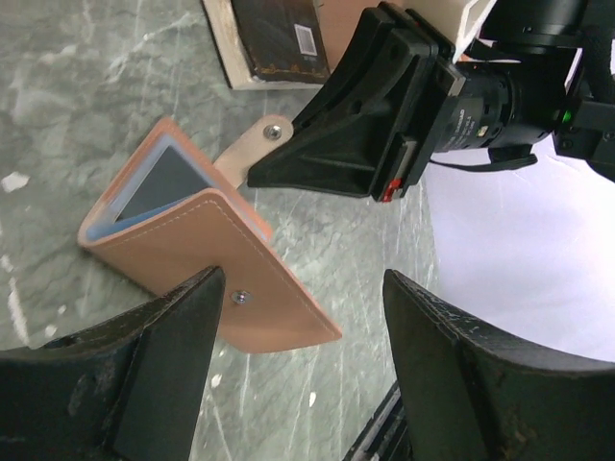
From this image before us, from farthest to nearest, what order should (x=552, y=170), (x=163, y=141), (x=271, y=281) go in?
(x=552, y=170) > (x=163, y=141) > (x=271, y=281)

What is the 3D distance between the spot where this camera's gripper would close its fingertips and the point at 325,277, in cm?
18.2

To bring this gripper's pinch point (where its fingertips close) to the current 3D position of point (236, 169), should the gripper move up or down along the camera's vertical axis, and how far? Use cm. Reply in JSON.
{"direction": "up", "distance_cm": 5.7}

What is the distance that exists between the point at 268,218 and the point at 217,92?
91mm

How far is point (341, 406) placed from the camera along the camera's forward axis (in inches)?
13.07

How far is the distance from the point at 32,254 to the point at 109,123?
7.0 cm

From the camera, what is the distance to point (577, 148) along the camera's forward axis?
22.1 cm

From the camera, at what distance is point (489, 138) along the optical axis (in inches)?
9.45

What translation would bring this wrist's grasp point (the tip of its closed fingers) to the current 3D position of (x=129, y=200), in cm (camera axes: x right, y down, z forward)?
(-8.6, -3.4, 3.0)

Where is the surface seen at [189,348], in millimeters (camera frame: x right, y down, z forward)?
(-33, 33, 108)

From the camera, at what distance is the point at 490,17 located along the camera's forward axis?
22.6cm

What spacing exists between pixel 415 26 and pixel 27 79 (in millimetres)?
180

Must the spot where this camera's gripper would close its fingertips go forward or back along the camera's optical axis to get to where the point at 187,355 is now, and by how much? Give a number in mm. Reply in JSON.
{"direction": "back", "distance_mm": 42}

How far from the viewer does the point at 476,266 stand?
66.2 cm

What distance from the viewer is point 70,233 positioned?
0.522 feet

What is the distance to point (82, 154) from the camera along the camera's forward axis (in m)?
0.166

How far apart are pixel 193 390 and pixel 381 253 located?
0.350 meters

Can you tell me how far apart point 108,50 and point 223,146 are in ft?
0.266

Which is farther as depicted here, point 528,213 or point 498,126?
point 528,213

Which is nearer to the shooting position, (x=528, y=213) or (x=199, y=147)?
(x=199, y=147)

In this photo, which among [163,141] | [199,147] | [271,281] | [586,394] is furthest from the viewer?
[199,147]

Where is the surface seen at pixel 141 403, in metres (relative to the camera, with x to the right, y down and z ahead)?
(-0.034, 0.036, 0.078)

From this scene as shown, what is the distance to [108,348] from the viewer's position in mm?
74

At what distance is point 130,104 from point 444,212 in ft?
1.941

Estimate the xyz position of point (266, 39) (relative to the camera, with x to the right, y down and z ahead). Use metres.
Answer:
(-0.028, -0.137, 0.265)

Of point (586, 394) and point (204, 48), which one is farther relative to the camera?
point (204, 48)

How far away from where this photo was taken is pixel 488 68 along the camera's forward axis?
22.6 cm
